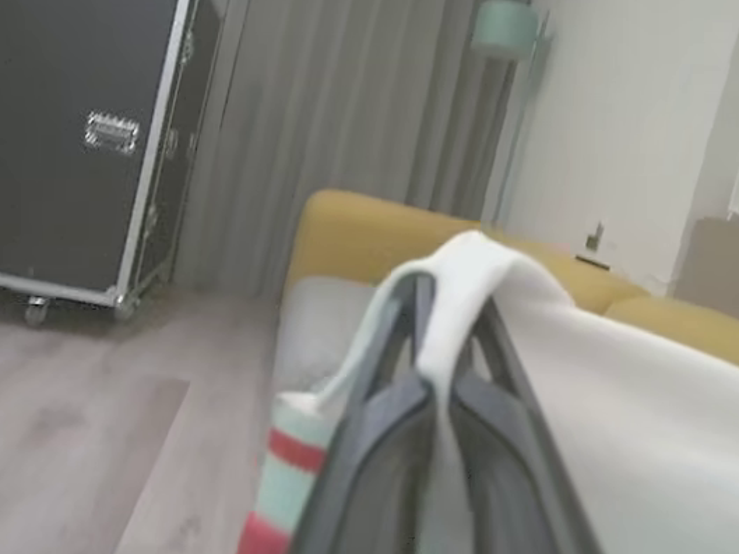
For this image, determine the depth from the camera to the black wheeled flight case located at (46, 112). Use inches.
Depth: 87.1 inches.

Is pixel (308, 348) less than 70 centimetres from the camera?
No.

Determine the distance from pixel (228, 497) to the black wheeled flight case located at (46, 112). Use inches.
Approximately 54.6 inches.

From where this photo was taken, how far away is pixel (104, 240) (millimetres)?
Looks like 2310 millimetres.

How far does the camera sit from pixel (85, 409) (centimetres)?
I'd estimate 184.4 centimetres.

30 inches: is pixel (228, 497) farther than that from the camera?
Yes.

